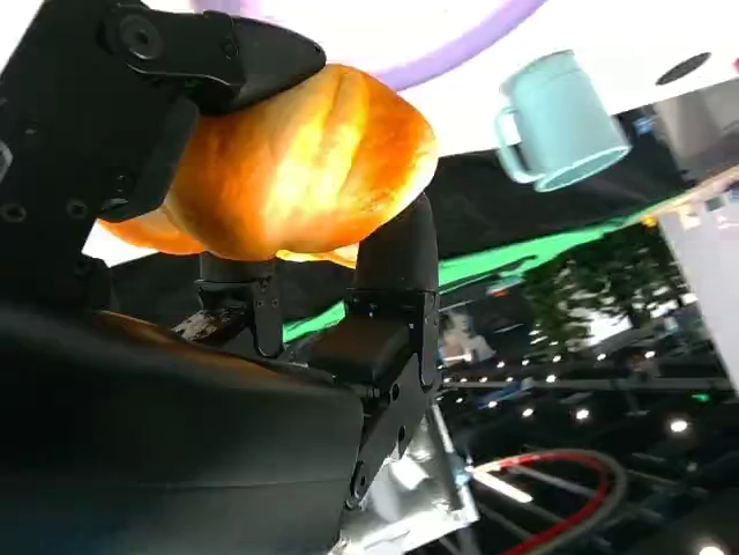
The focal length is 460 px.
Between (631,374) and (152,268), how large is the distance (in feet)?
15.108

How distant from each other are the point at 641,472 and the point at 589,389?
33.53 inches

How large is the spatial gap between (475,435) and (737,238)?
3.373 meters

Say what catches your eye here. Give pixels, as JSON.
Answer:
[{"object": "roll", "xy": [289, 162]}]

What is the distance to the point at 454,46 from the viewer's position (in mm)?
277

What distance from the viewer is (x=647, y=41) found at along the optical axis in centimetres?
40.8

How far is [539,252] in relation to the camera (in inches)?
41.46

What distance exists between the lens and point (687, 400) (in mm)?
3935

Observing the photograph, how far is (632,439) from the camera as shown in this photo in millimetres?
4135

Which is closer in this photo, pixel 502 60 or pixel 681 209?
pixel 502 60

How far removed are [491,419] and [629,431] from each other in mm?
1308

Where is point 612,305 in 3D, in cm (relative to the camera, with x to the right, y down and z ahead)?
(215.9, 21.2, 400.5)

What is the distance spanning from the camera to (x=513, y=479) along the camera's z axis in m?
4.543

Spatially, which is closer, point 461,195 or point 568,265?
point 461,195

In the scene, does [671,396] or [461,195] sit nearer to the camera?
[461,195]

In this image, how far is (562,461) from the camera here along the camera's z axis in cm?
428.6

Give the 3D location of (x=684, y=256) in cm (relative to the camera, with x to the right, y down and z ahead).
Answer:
(170.1, -14.0, 242.7)

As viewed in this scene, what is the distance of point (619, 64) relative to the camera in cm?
43.7
